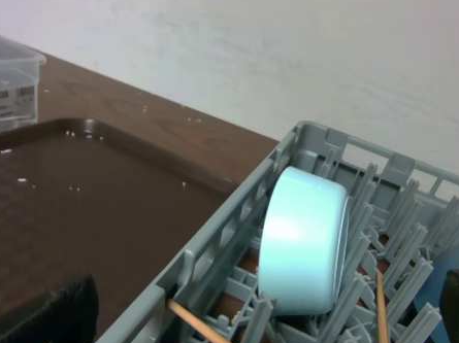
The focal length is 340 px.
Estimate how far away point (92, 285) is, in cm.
8.9
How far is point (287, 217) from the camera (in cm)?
22.1
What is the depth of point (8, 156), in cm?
38.5
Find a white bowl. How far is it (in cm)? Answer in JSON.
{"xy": [303, 241], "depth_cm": 21.8}
